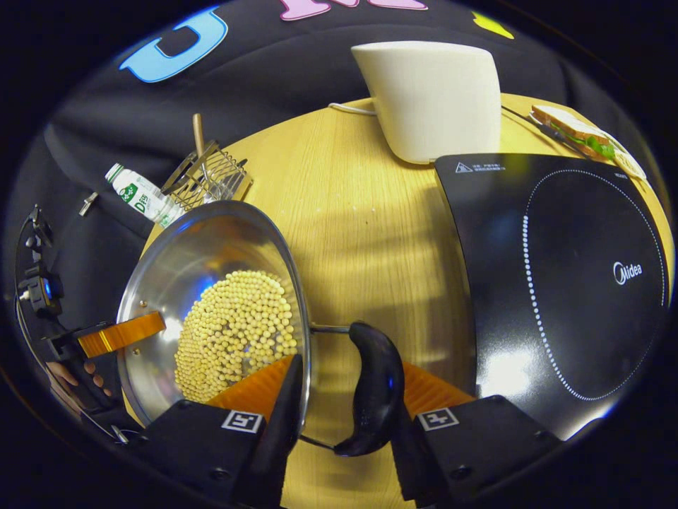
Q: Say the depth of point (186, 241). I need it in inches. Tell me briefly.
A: The depth of point (186, 241) is 8.1 inches.
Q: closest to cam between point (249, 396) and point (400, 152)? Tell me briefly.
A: Weighing point (249, 396) against point (400, 152) for camera distance, the nearer is point (249, 396).
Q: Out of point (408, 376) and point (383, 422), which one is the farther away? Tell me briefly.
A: Of point (408, 376) and point (383, 422), the one with the larger depth is point (408, 376).
